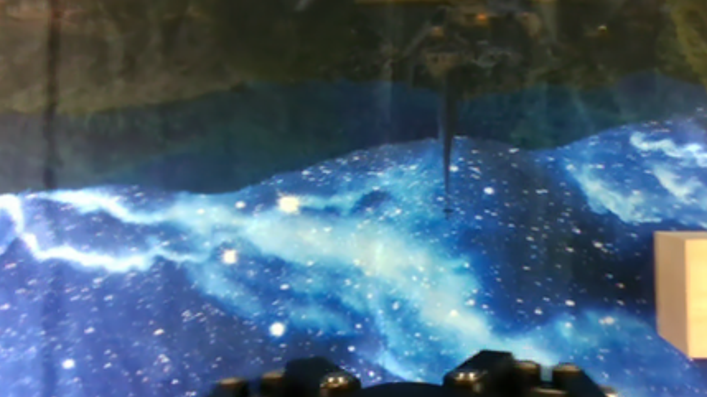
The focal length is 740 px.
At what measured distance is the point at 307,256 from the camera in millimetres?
433

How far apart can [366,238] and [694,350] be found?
0.595 feet

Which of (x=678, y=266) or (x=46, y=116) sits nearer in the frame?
(x=678, y=266)

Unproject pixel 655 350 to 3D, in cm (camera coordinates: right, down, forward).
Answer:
(16.8, 8.4, 40.8)

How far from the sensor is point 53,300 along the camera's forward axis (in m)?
0.457

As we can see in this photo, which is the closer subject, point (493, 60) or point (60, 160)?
point (493, 60)

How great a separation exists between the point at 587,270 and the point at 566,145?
71 millimetres

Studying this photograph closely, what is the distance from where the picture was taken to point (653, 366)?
408 millimetres

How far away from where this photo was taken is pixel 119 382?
17.77 inches

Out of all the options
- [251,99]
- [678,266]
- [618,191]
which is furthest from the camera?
[251,99]

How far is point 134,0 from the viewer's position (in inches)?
17.49

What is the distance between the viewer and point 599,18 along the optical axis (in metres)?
0.406

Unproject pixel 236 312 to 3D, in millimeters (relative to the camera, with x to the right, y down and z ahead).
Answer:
(-68, 66, 441)

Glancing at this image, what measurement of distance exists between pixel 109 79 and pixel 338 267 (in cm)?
17.4

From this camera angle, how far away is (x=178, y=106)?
17.44 inches

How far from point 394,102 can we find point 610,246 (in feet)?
0.480

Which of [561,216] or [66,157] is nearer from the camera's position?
[561,216]

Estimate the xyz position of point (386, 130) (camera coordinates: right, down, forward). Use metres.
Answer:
(0.019, -0.039, 0.425)

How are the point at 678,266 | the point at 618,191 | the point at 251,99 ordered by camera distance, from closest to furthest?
1. the point at 678,266
2. the point at 618,191
3. the point at 251,99

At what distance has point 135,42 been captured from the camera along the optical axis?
44.5 centimetres

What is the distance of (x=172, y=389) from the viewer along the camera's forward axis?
1.466ft

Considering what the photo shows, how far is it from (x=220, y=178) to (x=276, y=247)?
0.171 feet

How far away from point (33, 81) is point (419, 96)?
229 millimetres
